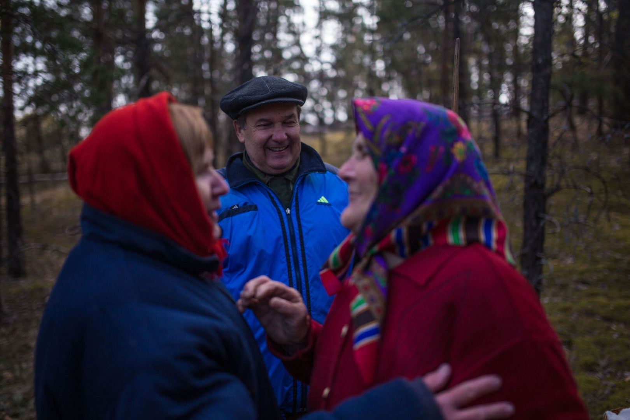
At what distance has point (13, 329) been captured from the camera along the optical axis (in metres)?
6.73

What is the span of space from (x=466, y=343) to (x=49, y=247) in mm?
7377

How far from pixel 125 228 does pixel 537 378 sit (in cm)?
120

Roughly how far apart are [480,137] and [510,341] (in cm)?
371

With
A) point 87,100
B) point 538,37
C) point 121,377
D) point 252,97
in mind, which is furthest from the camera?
point 87,100

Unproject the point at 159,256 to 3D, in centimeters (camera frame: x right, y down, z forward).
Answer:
(-45, 13, 121)

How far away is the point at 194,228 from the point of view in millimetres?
1251

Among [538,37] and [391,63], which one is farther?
[391,63]

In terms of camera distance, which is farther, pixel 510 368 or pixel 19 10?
pixel 19 10

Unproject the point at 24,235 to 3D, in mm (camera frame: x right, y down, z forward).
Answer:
(-9153, 814, 13031)

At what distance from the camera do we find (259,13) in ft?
29.3

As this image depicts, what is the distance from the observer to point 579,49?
391 centimetres

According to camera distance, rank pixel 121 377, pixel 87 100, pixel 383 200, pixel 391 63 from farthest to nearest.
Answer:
pixel 391 63
pixel 87 100
pixel 383 200
pixel 121 377

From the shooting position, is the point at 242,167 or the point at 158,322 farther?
the point at 242,167

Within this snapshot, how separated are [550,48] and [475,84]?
1512 centimetres

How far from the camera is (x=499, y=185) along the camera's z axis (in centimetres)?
883

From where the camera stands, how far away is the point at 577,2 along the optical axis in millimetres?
3730

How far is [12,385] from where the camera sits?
515 cm

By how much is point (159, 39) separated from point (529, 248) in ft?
28.2

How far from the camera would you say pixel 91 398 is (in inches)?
43.2

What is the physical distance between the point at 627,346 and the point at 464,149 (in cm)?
527

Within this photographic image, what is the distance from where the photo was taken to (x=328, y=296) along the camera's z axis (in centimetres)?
240

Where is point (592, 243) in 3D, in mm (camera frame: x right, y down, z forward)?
(5544, 663, 8258)
